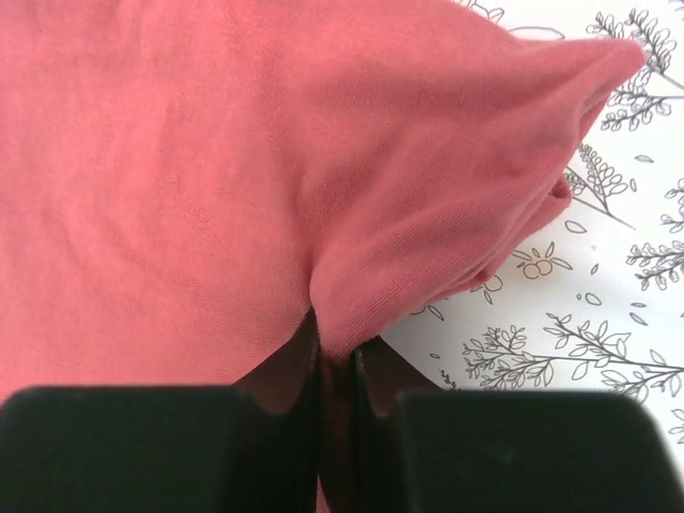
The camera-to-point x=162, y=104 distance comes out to 144 millimeters.
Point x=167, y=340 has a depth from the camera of 151 millimeters.
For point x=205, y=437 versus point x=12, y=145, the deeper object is point x=12, y=145.
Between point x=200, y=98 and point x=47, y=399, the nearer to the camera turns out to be point x=47, y=399.
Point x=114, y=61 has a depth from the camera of 147 millimeters.
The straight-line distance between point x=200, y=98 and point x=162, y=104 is 15 millimeters.
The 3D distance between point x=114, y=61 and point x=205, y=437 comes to 157 millimeters.
